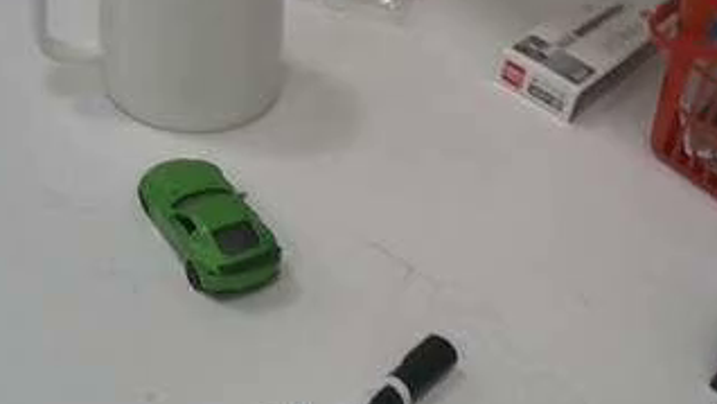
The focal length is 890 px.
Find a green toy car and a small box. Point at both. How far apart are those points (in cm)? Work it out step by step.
Green toy car: pixel (228, 249), depth ≈ 36.9 cm
Small box: pixel (573, 57), depth ≈ 55.0 cm
Gap in the image plane ≈ 20.2 cm
Depth gap = 55.0 − 36.9 = 18.1 cm
Total distance = √(gap in the image plane² + depth gap²) = √(20.2² + 18.1²) = 27.1 cm
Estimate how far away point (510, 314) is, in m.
0.410
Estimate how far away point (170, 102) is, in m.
0.436
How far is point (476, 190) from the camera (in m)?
0.471
